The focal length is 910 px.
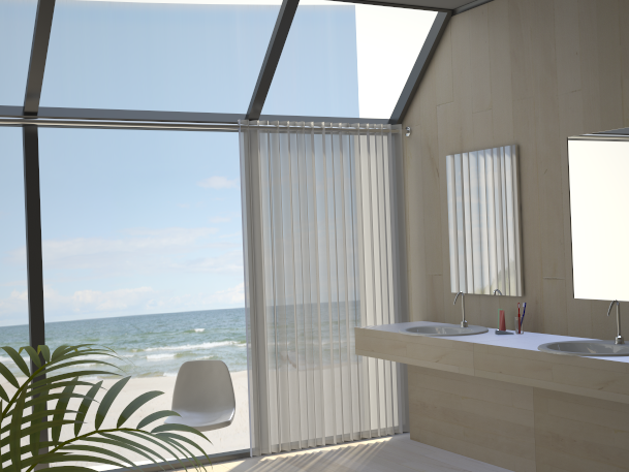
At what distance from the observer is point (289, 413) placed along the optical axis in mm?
5777

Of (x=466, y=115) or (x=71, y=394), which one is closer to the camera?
(x=71, y=394)

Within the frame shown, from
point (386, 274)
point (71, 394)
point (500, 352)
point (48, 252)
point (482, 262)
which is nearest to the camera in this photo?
point (71, 394)

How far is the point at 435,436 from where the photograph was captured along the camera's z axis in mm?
5830

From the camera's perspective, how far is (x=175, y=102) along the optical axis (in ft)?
51.8

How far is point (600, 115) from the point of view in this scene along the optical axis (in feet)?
15.5

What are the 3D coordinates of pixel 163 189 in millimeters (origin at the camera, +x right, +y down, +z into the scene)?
(-2603, -802, 15727)

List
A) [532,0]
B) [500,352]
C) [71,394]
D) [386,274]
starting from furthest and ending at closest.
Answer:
[386,274] > [532,0] > [500,352] > [71,394]

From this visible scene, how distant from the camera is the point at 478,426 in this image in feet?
17.9

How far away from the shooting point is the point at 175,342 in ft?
51.6

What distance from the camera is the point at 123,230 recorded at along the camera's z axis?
15.5m

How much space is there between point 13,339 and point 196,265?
3.25 metres

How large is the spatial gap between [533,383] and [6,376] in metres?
3.23

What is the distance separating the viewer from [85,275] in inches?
603

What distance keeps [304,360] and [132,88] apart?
35.5ft

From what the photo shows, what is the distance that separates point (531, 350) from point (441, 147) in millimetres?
1857

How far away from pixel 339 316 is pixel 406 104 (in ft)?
4.92

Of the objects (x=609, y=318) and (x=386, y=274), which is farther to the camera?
(x=386, y=274)

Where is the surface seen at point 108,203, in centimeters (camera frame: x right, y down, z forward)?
(-349, -54, 1546)

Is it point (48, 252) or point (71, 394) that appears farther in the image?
point (48, 252)

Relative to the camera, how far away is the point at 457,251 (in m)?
5.75

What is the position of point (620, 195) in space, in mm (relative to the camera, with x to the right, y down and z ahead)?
(1535, -202, 4618)

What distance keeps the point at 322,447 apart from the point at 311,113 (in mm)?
10949
